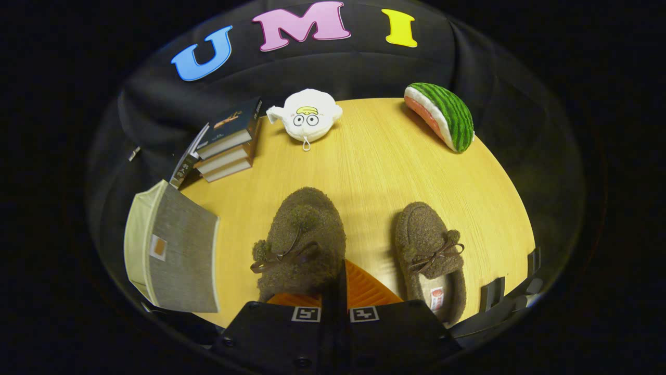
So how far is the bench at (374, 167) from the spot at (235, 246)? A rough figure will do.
About 34 cm
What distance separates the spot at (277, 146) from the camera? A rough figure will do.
About 44 cm
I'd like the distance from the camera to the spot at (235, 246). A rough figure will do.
About 28 cm
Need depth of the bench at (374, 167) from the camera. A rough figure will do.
About 35 cm
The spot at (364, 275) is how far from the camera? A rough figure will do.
About 11 cm
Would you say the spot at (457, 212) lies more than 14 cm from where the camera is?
Yes
